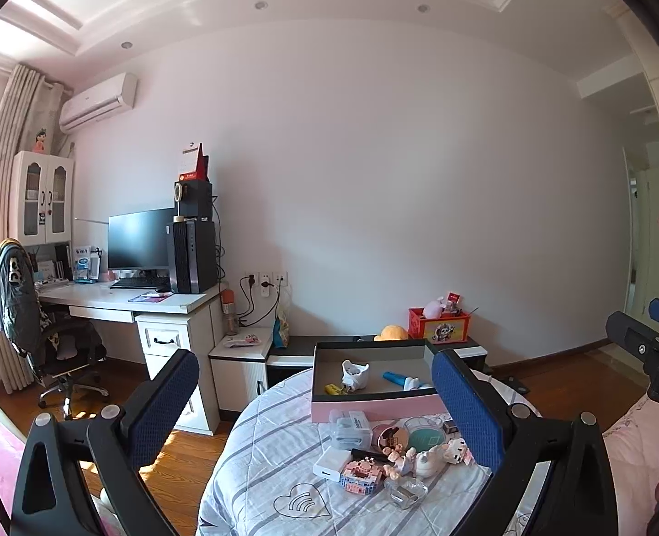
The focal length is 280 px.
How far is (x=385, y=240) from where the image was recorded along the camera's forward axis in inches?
63.53

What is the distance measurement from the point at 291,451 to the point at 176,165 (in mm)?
1760

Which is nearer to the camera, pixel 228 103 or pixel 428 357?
pixel 428 357

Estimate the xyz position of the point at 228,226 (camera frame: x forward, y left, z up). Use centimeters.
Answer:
(157.6, 59.5, 24.6)

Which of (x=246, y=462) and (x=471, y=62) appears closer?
(x=246, y=462)

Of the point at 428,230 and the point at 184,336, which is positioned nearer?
the point at 184,336

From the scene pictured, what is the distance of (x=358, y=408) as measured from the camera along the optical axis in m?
0.431

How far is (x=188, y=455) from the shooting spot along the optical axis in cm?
100.6

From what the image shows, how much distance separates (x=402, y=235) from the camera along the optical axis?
1613 millimetres

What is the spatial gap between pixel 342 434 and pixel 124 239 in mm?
1707

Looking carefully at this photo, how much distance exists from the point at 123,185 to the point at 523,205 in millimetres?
2828

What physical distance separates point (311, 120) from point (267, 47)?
2.264 ft

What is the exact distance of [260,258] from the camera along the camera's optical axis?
1.602 meters

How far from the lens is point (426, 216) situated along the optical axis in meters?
1.606

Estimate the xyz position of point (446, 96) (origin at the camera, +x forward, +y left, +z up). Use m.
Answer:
(1.525, -0.803, 1.150)

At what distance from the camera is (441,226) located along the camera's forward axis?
1.614 m

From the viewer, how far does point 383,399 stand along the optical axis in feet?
1.416
